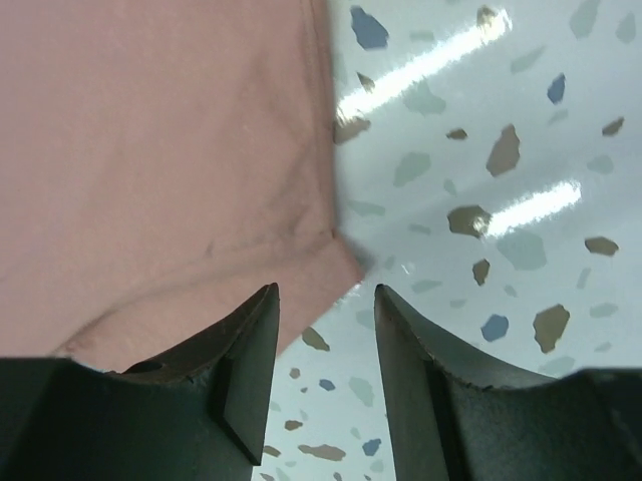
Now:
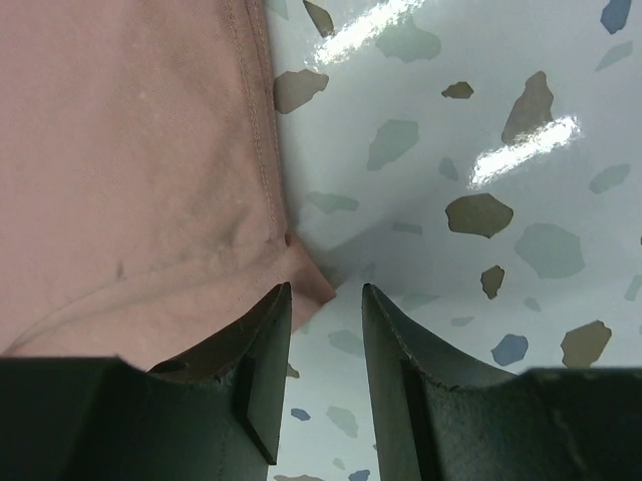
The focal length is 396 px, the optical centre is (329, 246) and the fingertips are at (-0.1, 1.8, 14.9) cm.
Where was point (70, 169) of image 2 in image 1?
[179, 176]
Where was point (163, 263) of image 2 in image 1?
[242, 244]
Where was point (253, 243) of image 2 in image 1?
[309, 233]
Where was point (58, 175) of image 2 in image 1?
[169, 181]
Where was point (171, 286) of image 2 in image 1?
[243, 264]
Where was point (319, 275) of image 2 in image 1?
[354, 261]
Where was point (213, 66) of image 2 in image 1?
[295, 111]
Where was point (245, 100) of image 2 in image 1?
[315, 133]
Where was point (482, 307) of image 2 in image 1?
[473, 292]
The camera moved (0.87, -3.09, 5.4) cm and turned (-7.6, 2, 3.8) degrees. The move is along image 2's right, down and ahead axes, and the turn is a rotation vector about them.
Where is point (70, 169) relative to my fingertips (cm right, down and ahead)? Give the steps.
In image 1: (179, 176)
Lens distortion: small
With the camera's turn undone = (179, 176) rotated by (7.6, -2, -3.8) degrees = (152, 130)
Disparity in x = 152 - 70 = 82 px
Pixels from centre = 152 - 329 = -177 px
Depth = (focal length · move right - pixels from centre · move ahead) / disparity = (396 · 0.87 - (-177) · 5.4) / 82 = (344.52 - (-955.8)) / 82 = 1300.32 / 82 = 15.9 cm
Right of the camera = (x - centre x) · depth / focal length = (70 - 329) · 15.9 / 396 = -10.4 cm
Down from the camera = (y - centre y) · depth / focal length = (169 - 246) · 15.9 / 396 = -3.1 cm
From the fingertips = (right, down, depth) - fingertips = (-10.4, -3.1, 15.9) - (-0.1, 1.8, 14.9) = (-10.3, -4.9, 1.0) cm
Between the fingers? no
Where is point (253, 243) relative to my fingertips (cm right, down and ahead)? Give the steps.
In image 1: (309, 233)
Lens distortion: small
With the camera's turn undone = (309, 233) rotated by (7.6, -2, -3.8) degrees = (292, 182)
Disparity in y = 182 - 243 = -61 px
Pixels from centre = 182 - 246 = -64 px
Depth = (focal length · move down - pixels from centre · move ahead) / disparity = (396 · (-3.09) - (-64) · 5.4) / (-61) = (-1223.64 - (-345.6)) / (-61) = -878.04 / (-61) = 14.4 cm
Right of the camera = (x - centre x) · depth / focal length = (253 - 329) · 14.4 / 396 = -2.8 cm
Down from the camera = (y - centre y) · depth / focal length = (243 - 246) · 14.4 / 396 = -0.1 cm
From the fingertips = (right, down, depth) - fingertips = (-2.8, -0.1, 14.4) - (-0.1, 1.8, 14.9) = (-2.7, -1.9, -0.5) cm
Between the fingers? maybe
